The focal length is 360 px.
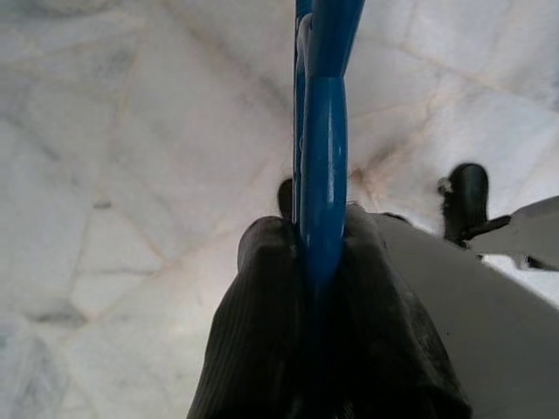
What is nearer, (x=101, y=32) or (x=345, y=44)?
(x=345, y=44)

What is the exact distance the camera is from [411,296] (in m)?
0.063

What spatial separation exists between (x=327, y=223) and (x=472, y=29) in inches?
26.04

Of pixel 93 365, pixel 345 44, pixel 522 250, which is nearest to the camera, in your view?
pixel 345 44

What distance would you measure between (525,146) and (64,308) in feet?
2.913

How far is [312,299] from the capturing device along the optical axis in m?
0.069

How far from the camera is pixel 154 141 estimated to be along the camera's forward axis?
616 millimetres

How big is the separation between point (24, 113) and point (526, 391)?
763 millimetres

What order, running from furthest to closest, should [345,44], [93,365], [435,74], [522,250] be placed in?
[93,365] > [435,74] > [522,250] > [345,44]

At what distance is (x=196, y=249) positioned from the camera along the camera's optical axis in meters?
0.645

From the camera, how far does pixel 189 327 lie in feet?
2.208

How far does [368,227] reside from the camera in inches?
3.10

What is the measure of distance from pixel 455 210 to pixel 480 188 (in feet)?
0.183

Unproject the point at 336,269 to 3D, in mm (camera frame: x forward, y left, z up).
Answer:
(69, -11, -12)

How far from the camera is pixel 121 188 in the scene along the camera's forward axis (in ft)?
2.071

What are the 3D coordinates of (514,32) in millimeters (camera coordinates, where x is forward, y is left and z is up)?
(576, -379, 288)

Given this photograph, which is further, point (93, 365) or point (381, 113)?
point (93, 365)

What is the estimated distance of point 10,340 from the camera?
68.9 centimetres

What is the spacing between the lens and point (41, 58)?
60.0 cm

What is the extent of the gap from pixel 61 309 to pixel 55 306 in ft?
0.041

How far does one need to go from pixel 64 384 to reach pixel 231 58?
705 millimetres

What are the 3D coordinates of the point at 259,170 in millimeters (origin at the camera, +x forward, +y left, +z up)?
(618, 39, 66)

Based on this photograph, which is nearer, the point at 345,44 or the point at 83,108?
the point at 345,44
